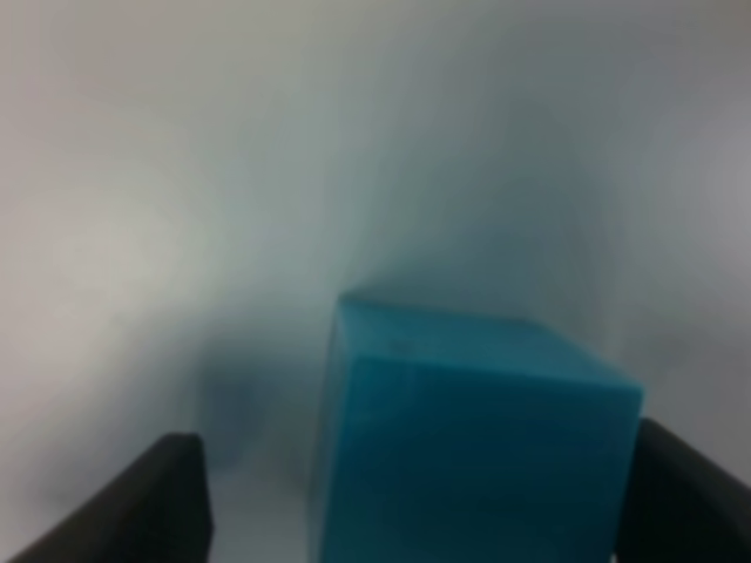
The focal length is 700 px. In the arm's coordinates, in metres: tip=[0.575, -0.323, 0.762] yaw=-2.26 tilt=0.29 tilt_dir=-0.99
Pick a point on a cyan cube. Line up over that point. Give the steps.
Cyan cube: pixel (468, 433)
Where the gripper would land: (400, 467)
Error right in the picture ≈ 0.006 m
Error up in the picture ≈ 0.015 m
Picture right, in the arm's axes = (cos(yaw), sin(yaw)) = (cos(-2.26), sin(-2.26)) = (-0.636, -0.772)
Picture up, in the arm's axes = (-sin(yaw), cos(yaw)) = (0.772, -0.636)
Move = error right * picture right + error up * picture up = 0.006 * (-0.636, -0.772) + 0.015 * (0.772, -0.636) = (0.008, -0.014) m
Goal = tip + move = (0.575, -0.323) + (0.008, -0.014) = (0.583, -0.337) m
Distance to move = sqrt(0.008^2 + (-0.014)^2) = 0.016 m
Lined up already (within 0.02 m)? 0.016 < 0.02, so yes
